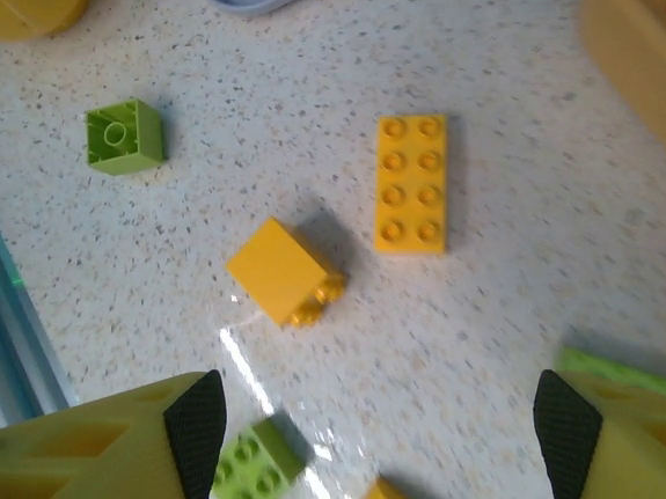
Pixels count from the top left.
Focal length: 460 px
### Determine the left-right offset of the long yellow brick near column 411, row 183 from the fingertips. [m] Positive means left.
-0.016

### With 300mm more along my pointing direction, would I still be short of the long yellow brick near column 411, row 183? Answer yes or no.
no

